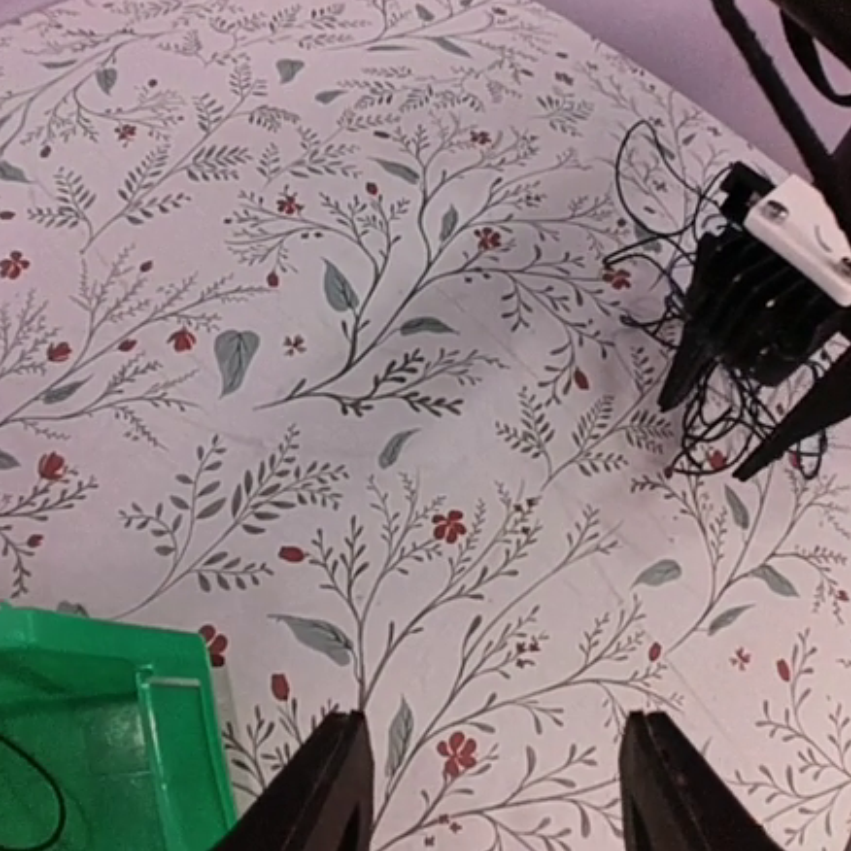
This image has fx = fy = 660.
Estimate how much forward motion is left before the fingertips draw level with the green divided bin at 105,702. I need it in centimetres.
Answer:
Approx. 5.9 cm.
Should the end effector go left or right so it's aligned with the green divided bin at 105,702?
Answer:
Left, I think.
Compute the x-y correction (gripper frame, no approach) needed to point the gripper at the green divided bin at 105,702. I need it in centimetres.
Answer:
Shift 13.2 cm to the left and 8.1 cm down.
